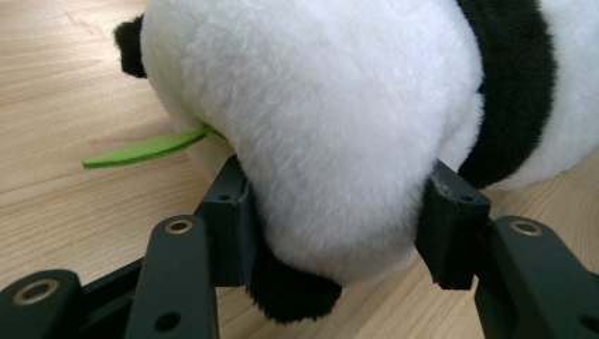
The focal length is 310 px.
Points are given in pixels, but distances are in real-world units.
[INFO] point (492, 79) ↔ point (47, 17) distance: 248 millimeters
[INFO] depth diff point (47, 17) - point (197, 100): 103 millimeters
[INFO] camera-to-point (318, 276) distance: 86 millimeters
[INFO] point (407, 19) z distance from camera: 82 millimeters
[INFO] farther object (point (314, 301) | point (492, 79)): Point (492, 79)
[INFO] camera-to-point (427, 108) distance: 79 millimeters
